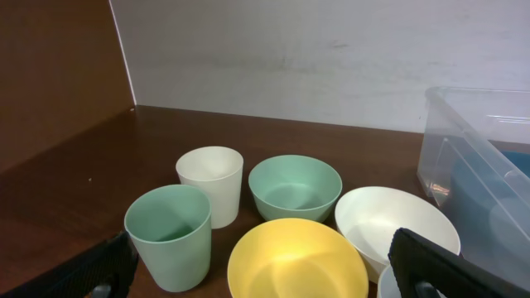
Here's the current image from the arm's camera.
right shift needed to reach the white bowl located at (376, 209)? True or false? true
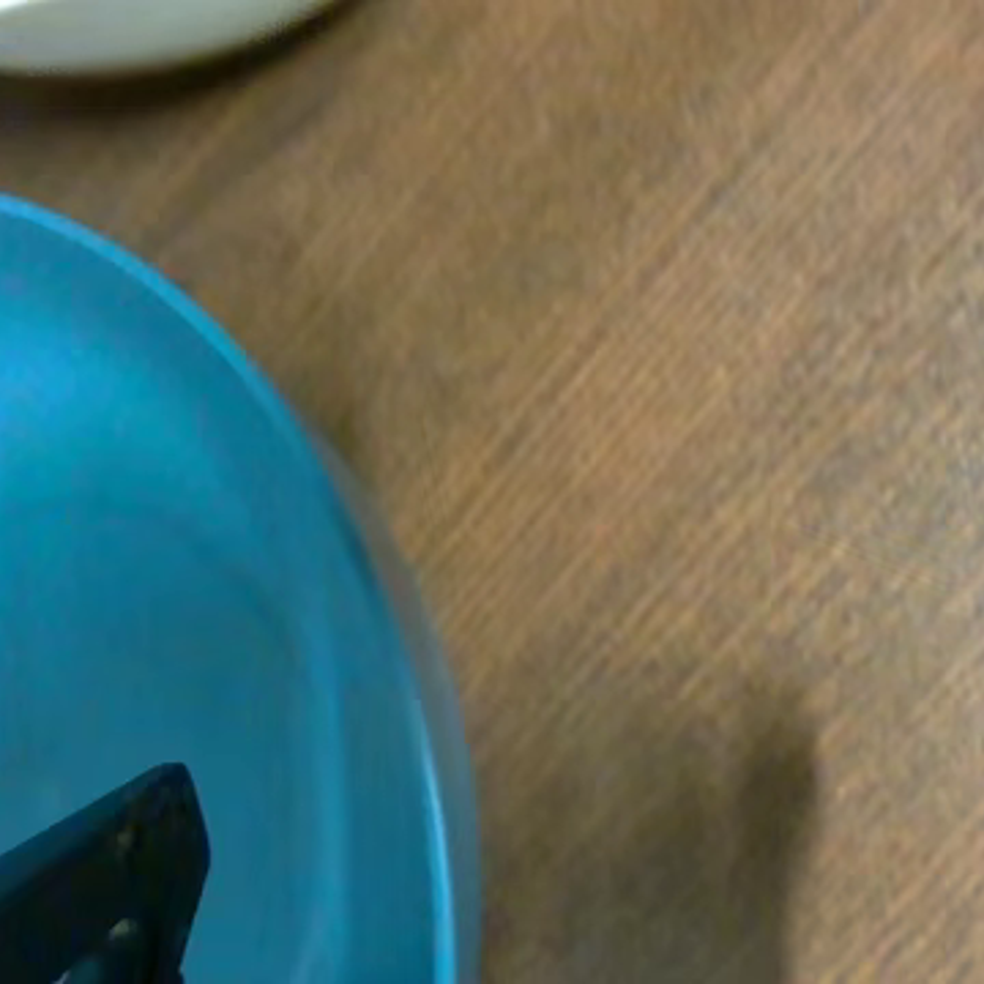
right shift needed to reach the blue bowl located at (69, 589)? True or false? false
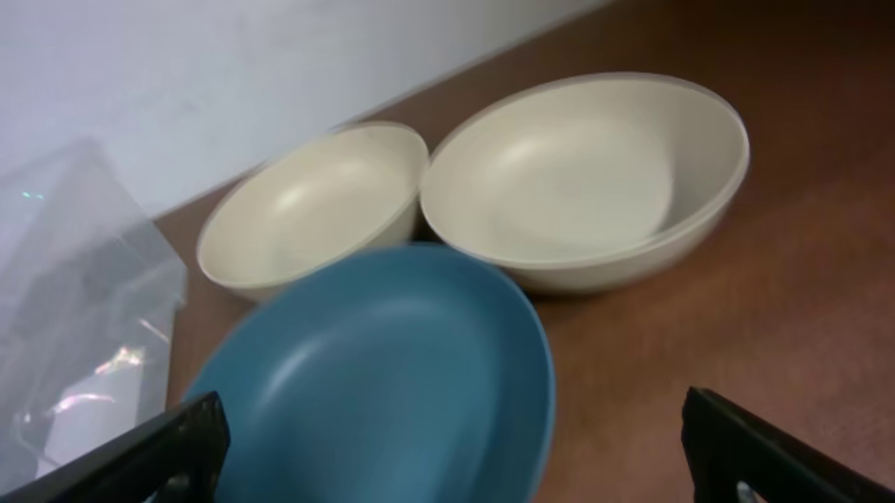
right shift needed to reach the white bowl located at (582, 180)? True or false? true
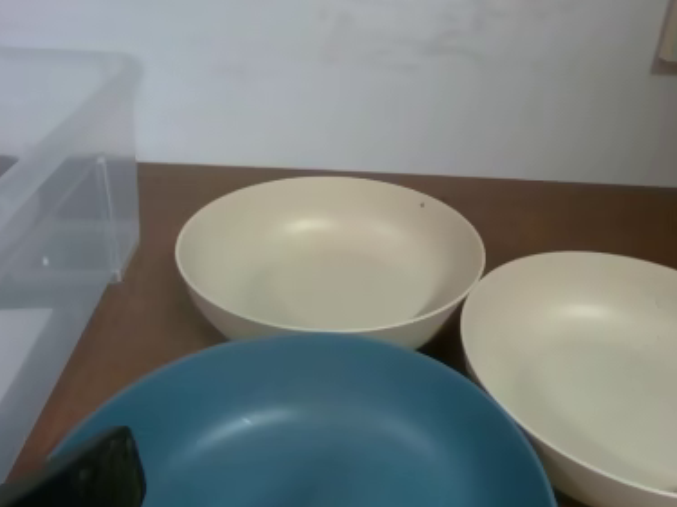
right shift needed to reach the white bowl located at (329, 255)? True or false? false
